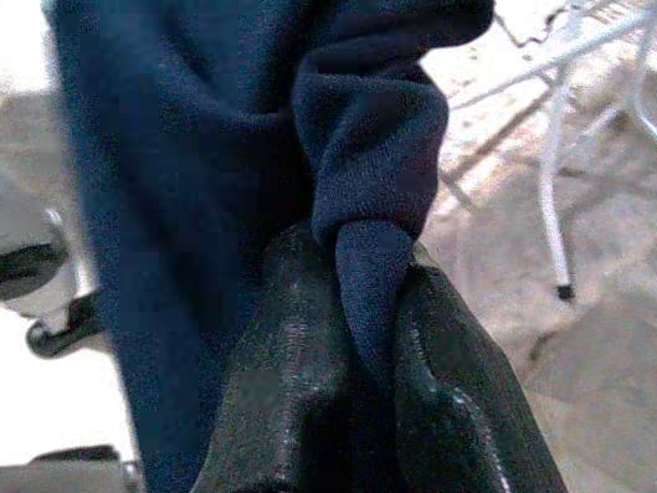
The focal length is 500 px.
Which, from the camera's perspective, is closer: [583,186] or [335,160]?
[335,160]

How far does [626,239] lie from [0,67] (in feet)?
4.173

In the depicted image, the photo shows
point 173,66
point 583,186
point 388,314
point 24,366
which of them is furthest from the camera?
point 583,186

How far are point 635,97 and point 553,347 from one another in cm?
52.8

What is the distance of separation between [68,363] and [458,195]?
736 millimetres

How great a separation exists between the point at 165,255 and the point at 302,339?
4.4cm

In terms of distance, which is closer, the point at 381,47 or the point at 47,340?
the point at 381,47

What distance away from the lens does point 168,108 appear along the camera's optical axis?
0.086 meters

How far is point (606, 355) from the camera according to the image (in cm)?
88.7

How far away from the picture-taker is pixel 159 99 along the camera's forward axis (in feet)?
0.283

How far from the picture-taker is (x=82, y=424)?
74.2cm

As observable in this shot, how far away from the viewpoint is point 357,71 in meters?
0.076

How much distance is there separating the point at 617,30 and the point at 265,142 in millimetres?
709

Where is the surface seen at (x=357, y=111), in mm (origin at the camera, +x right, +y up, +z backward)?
(4, 19, -71)

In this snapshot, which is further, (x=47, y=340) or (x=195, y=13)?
(x=47, y=340)

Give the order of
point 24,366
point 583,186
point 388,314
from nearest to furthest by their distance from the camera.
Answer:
point 388,314
point 24,366
point 583,186

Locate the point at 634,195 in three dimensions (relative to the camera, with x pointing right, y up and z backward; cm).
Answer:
(61.2, 10.3, -102.1)

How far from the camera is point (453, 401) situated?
2.24 inches

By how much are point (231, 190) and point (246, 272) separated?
0.015 m

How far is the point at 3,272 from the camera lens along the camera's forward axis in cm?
48.7

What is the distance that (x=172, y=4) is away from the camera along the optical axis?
0.093 meters

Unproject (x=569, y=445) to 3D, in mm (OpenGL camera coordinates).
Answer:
(384, -317, -827)

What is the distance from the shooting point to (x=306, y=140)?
7.6 cm
